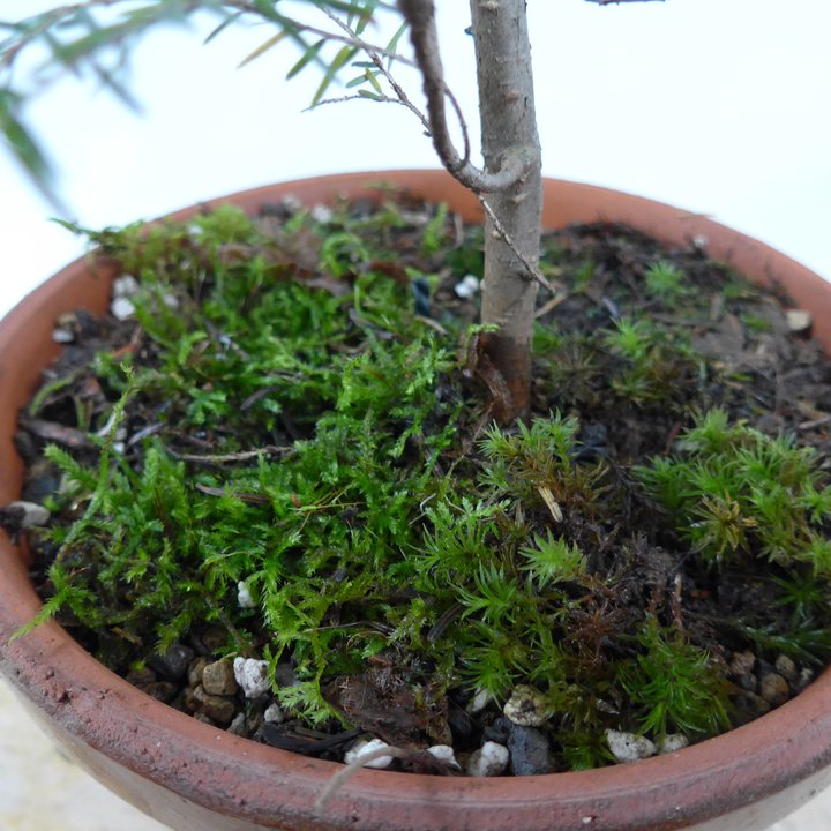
spatial distance the small pebble near (x=367, y=749) to the thin twig near (x=229, y=456): 6 centimetres
the white pumice stone near (x=629, y=746) observed depth: 19 centimetres
estimated 3D distance, the surface at (x=690, y=453) to the white pumice stone near (x=629, y=746): 6 centimetres
depth at the small pebble near (x=367, y=749): 19 centimetres
distance the surface at (x=8, y=522) to the branch near (x=382, y=69): 10 centimetres
the surface at (x=690, y=453) vs the branch near (x=382, y=69) closest: the branch near (x=382, y=69)
the thin twig near (x=229, y=456) observed depth: 22 centimetres
